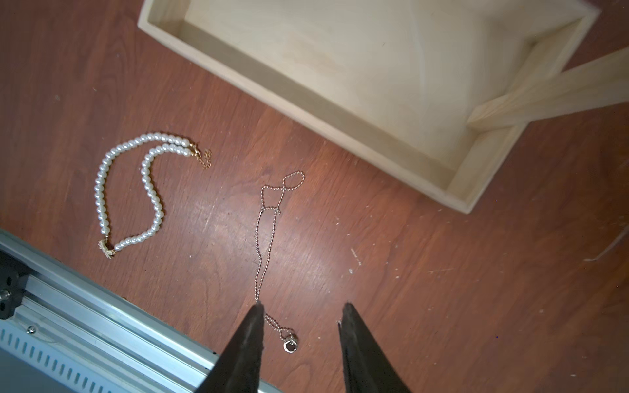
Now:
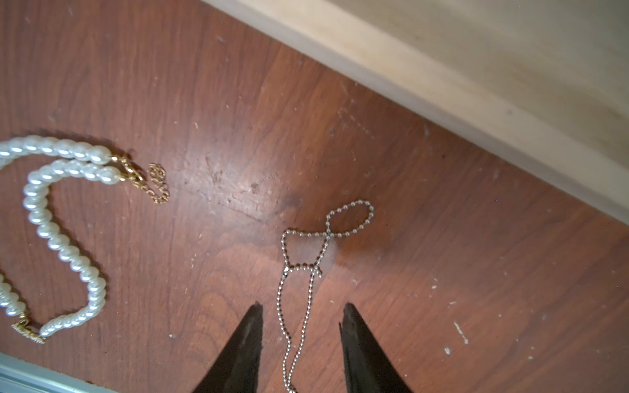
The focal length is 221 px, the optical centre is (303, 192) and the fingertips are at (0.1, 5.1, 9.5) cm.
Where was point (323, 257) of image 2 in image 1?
[281, 202]
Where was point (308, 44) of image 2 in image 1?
[277, 106]
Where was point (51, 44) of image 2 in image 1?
[178, 98]
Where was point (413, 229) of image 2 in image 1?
[323, 188]
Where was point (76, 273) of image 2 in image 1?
[152, 205]
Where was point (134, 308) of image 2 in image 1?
[174, 234]
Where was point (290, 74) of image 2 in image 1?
[270, 116]
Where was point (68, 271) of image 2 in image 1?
[146, 205]
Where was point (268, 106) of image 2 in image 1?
[260, 128]
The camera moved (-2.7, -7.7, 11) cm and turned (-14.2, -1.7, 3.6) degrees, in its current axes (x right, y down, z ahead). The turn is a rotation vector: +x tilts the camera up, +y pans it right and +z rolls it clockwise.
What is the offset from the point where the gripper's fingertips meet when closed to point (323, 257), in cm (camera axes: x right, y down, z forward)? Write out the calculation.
Same point in image 1: (281, 202)
Lens distortion: small
Without the rotation = (281, 202) rotated by (14.2, 1.7, -3.6) degrees = (286, 148)
Parallax in y = 148 - 257 = -109 px
Pixels from centre = 148 - 192 = -44 px
Depth = (focal length · move down - pixels from centre · move ahead) / parallax = (221 · (-7.7) - (-44) · 11) / (-109) = (-1701.7 - (-484)) / (-109) = -1217.7 / (-109) = 11.2 cm
Right of the camera ≈ 1.0 cm
Down from the camera ≈ 3.1 cm
Offset = (right, down, depth) - fingertips = (1.0, 3.1, 11.2) - (0.1, 5.1, 9.5) = (0.9, -2.0, 1.7) cm
If I closed now, would that point be between the fingertips? no
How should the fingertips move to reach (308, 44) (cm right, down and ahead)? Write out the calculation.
Same point in image 1: (277, 106)
Lens distortion: small
Without the rotation = (277, 106) rotated by (14.2, 1.7, -3.6) degrees = (272, 37)
Parallax in x = 272 - 308 = -36 px
Pixels from centre = 272 - 303 = -31 px
Depth = (focal length · move right - pixels from centre · move ahead) / parallax = (221 · (-2.7) - (-31) · 11) / (-36) = (-596.7 - (-341)) / (-36) = -255.7 / (-36) = 7.1 cm
Right of the camera ≈ 0.2 cm
Down from the camera ≈ -4.5 cm
Offset = (right, down, depth) - fingertips = (0.2, -4.5, 7.1) - (0.1, 5.1, 9.5) = (0.1, -9.6, -2.4) cm
If I closed now, would that point be between the fingertips? no
